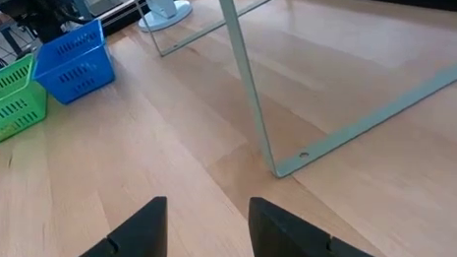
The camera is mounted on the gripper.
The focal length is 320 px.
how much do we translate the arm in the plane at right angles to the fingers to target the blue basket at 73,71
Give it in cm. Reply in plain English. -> 16.5 cm to the left and 1.0 cm up to line up with the blue basket at 73,71.
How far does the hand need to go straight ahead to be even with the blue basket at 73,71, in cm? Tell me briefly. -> Roughly 36.3 cm.
